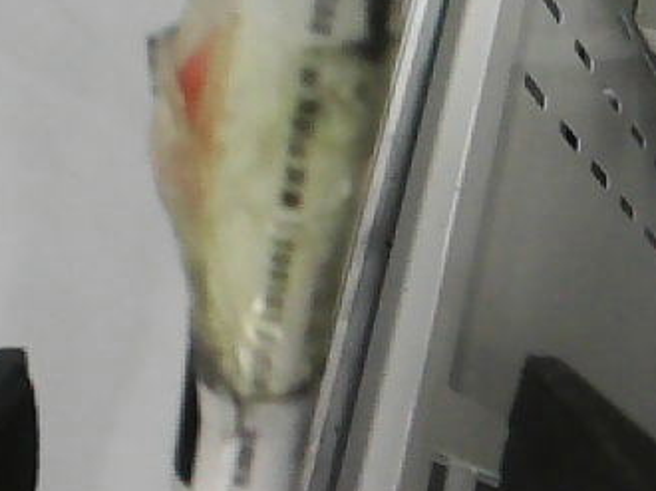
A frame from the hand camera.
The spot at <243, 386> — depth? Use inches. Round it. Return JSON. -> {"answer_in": 4}
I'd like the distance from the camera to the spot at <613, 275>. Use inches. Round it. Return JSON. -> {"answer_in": 19}
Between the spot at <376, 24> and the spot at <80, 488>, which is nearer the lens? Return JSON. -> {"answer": "spot at <376, 24>"}
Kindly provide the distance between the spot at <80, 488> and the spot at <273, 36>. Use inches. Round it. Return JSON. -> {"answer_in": 5}
